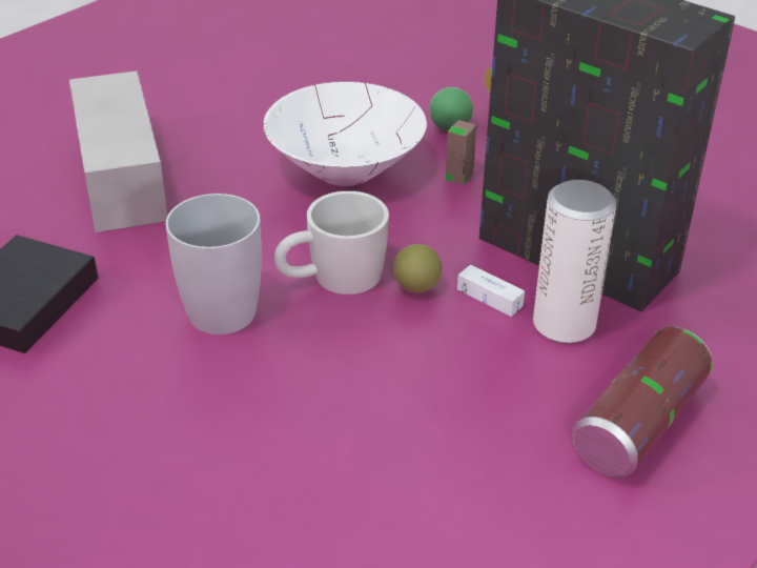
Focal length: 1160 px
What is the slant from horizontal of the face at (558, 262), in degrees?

90

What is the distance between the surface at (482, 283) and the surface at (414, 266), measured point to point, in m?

0.061

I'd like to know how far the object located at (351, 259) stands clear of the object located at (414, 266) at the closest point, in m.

0.010

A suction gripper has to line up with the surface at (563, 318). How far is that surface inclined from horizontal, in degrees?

90

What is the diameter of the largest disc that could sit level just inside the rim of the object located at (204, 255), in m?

0.072

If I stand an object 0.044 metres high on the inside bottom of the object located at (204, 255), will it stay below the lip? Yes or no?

yes

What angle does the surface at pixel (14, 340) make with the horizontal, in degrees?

90

